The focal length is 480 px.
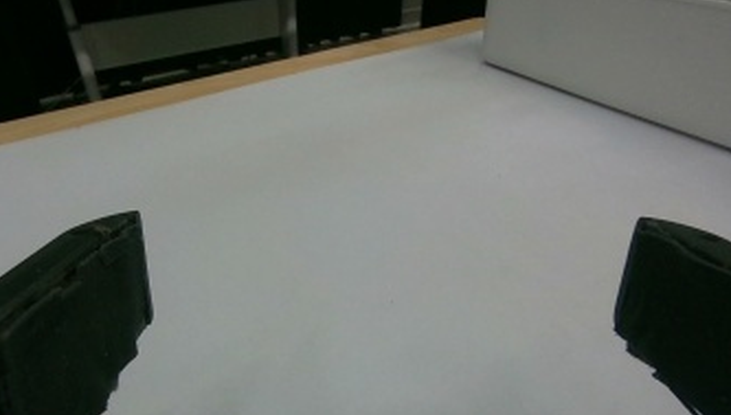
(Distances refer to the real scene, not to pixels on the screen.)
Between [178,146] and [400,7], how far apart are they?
8.007 feet

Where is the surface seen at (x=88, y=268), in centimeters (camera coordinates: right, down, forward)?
(-4.2, 0.9, 6.9)

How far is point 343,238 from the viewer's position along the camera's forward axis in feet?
0.856

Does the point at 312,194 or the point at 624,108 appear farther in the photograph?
the point at 624,108

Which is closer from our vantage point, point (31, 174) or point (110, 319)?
point (110, 319)

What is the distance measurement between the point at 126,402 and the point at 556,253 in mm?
215

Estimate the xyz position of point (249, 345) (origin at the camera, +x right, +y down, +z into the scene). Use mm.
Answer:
(-50, 59, 200)

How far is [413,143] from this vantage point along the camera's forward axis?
35.4cm

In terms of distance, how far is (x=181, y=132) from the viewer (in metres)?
0.358

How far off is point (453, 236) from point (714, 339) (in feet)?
0.635

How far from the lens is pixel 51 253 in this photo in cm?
7.0

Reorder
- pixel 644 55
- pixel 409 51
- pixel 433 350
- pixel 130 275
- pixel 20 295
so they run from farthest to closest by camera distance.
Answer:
1. pixel 409 51
2. pixel 644 55
3. pixel 433 350
4. pixel 130 275
5. pixel 20 295

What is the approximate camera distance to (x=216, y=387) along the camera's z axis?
182mm

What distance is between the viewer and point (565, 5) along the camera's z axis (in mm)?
405

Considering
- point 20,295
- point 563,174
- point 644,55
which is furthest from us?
point 644,55

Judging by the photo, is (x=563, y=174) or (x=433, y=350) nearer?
(x=433, y=350)

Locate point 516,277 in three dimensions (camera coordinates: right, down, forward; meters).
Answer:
(0.075, 0.035, 0.241)

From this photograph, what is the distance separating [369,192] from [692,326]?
0.757 feet

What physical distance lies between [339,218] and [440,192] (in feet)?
0.227

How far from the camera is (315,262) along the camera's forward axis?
24.4cm

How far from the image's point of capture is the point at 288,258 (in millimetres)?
246

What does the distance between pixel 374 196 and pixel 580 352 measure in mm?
142

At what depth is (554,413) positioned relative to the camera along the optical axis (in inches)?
7.12
